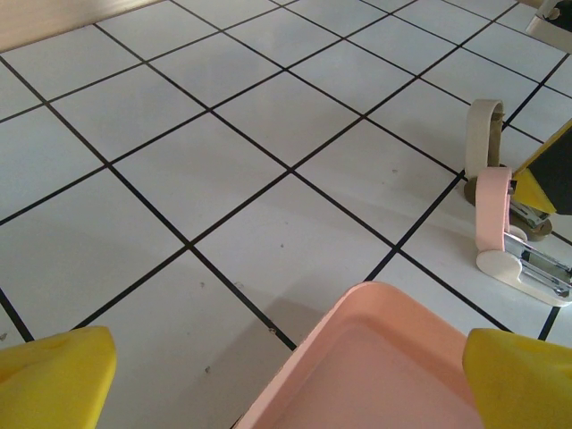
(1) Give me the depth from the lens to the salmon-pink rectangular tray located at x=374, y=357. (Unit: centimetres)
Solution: roughly 19.9 cm
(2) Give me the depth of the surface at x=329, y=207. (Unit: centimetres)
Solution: roughly 26.3 cm
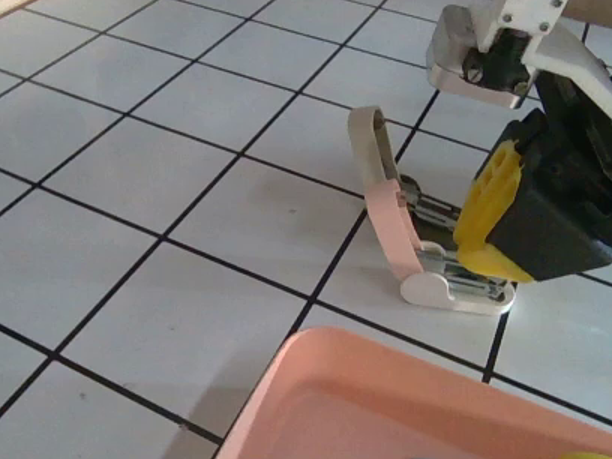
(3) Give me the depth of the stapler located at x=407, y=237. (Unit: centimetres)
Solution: roughly 31.3 cm
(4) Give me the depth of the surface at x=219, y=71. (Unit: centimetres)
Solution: roughly 51.2 cm
